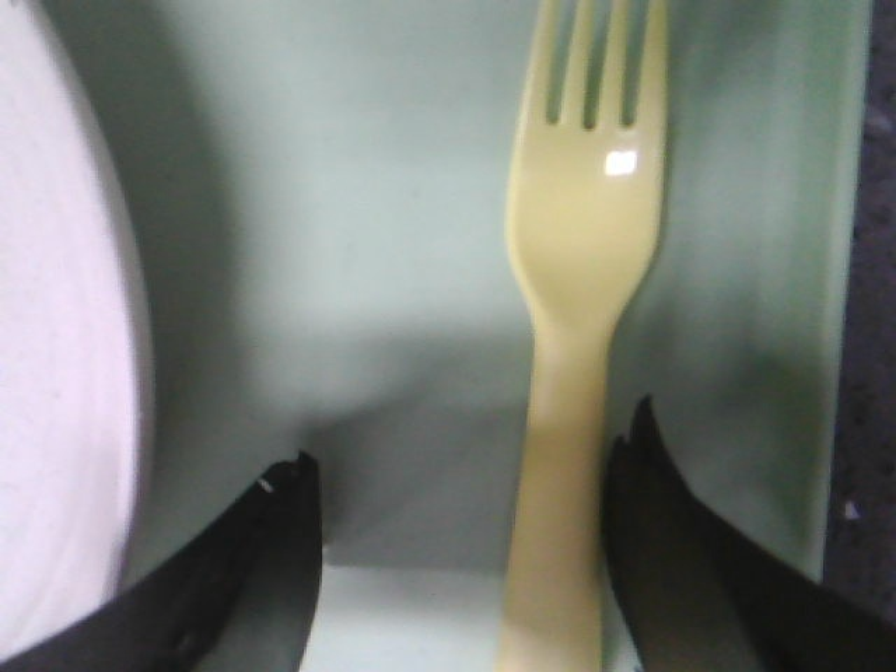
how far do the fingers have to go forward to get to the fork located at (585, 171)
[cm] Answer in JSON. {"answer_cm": 2.1}
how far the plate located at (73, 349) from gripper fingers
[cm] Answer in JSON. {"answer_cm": 7.7}
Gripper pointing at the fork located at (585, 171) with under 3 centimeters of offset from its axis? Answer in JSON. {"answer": false}
